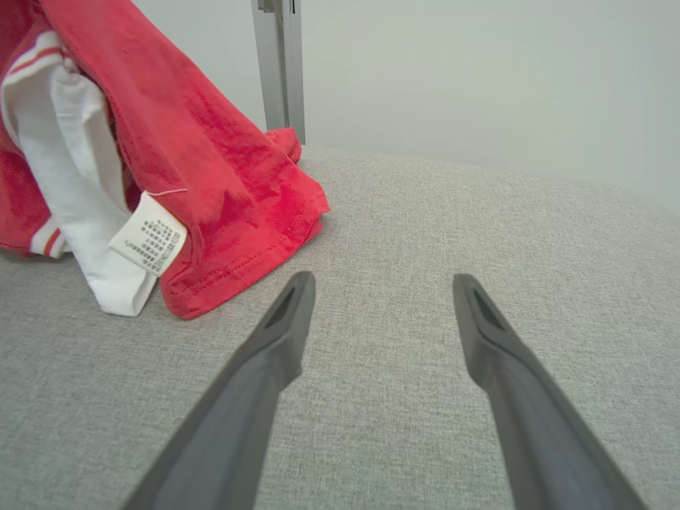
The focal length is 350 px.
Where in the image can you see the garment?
[201,142]

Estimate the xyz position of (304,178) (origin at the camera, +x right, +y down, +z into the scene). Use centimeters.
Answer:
(-2.5, -5.5, 25.3)

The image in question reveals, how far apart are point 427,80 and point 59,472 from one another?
0.662 m

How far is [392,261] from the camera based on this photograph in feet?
0.776

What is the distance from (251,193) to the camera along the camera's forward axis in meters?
0.240

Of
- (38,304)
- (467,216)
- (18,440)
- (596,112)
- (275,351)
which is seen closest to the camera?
(275,351)

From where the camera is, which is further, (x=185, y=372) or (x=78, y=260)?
(x=78, y=260)

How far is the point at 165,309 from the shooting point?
0.660 ft

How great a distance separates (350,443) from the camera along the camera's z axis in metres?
0.151

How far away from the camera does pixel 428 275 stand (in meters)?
0.228

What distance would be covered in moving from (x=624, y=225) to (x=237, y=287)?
0.339 metres

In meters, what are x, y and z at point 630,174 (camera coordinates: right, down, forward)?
(0.587, -0.163, 0.650)

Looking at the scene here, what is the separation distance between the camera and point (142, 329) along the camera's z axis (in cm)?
19.2

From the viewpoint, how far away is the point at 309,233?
245 mm

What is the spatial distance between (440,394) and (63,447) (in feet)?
0.544

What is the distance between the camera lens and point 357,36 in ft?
1.899

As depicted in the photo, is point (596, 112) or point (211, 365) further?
point (596, 112)

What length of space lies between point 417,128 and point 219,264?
0.555m
